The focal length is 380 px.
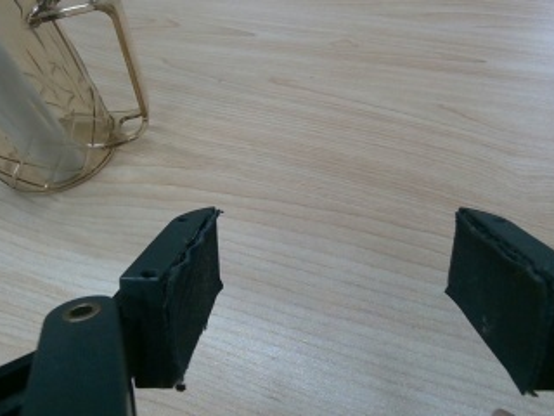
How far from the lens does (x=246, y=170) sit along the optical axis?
219 mm

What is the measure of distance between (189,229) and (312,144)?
14.6 cm

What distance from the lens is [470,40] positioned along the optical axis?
0.893 feet

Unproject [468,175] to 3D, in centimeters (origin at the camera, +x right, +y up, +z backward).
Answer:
(10.5, 1.8, -19.8)

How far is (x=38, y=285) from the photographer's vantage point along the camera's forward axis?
0.189 meters

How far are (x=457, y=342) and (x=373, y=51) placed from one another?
8.45 inches

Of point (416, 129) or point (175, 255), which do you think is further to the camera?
point (416, 129)

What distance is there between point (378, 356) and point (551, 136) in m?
0.167

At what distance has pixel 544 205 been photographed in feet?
0.596

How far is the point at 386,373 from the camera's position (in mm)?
146

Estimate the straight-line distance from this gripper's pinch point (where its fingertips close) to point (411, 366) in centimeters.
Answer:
7.6

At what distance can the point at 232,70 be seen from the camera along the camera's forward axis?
0.280 meters

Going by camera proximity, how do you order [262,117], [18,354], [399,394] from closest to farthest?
[399,394] < [18,354] < [262,117]

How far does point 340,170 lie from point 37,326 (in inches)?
6.51

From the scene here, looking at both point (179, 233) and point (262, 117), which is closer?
point (179, 233)

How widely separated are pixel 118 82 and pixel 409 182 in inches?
8.74

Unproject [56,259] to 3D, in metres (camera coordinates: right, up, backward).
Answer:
(-0.111, -0.026, -0.197)

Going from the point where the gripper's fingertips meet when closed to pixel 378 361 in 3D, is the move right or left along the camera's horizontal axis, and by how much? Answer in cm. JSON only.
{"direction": "right", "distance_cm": 2.4}

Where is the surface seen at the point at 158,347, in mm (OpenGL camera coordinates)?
(-22, -27, -73)

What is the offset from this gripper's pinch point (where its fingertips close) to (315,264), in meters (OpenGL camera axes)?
(0.002, -0.020, -0.067)

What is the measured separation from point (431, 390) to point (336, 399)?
0.037 meters

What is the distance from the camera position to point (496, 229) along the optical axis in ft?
0.275

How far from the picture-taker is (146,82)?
0.924 feet

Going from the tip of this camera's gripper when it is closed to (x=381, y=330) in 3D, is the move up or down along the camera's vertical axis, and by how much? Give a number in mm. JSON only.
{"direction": "down", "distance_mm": 45}

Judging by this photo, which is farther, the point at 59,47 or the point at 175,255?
the point at 59,47

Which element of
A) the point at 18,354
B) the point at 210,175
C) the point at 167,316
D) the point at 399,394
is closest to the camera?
the point at 167,316

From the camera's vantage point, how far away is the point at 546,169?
0.640ft
